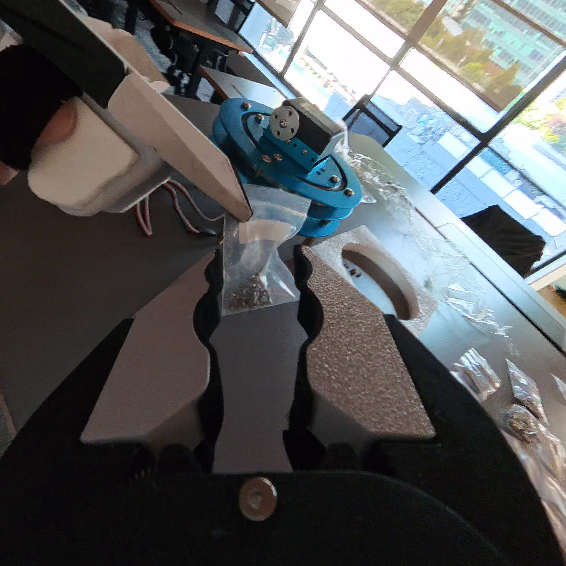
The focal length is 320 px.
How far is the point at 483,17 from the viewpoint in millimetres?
2832

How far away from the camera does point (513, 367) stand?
1.207ft

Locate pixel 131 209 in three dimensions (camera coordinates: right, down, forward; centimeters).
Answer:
(-10.6, -5.1, 21.0)

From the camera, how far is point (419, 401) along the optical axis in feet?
0.236

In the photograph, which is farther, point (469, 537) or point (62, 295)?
point (62, 295)

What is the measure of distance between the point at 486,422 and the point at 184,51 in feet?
9.521

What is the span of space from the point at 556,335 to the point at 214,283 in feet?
2.020

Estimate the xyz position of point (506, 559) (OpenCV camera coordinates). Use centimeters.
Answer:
(3.3, 4.1, 5.0)

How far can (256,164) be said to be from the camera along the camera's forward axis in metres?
0.184

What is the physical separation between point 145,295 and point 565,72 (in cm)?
375.3

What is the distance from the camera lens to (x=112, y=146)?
0.109 metres

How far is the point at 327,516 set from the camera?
4.9 centimetres

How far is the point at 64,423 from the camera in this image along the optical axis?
63mm

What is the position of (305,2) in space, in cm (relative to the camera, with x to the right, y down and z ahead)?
(23.3, -328.0, 366.0)

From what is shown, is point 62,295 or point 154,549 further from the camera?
point 62,295

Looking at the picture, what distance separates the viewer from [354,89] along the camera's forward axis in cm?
362.1

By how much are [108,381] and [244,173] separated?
151mm

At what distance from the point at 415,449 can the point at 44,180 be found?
0.141m

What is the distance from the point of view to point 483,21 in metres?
2.839

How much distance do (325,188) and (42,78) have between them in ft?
0.538
